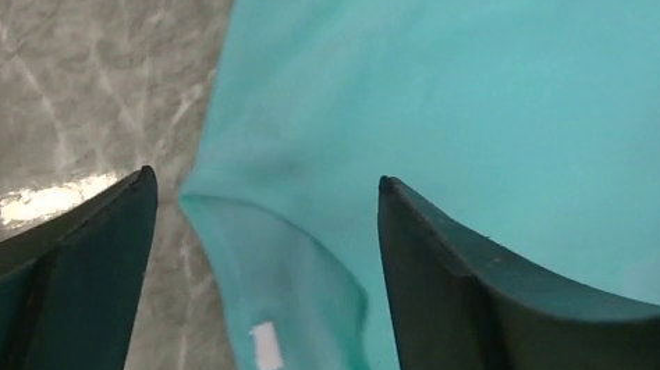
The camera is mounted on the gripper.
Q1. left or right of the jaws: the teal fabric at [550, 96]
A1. Right

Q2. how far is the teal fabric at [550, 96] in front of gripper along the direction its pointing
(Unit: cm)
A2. 17 centimeters

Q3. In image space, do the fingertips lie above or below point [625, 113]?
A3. Below

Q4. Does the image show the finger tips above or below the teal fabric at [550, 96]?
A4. Below

